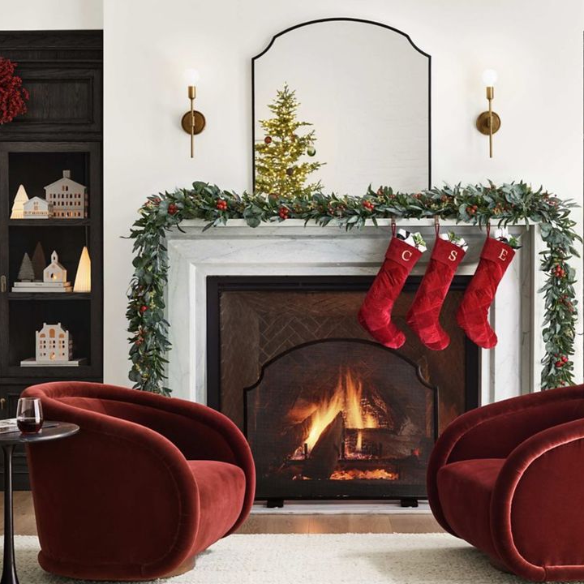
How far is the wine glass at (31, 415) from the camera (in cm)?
280.3
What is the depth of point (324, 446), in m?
4.42
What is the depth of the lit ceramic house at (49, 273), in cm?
490.6
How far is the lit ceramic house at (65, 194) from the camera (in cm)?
493.0
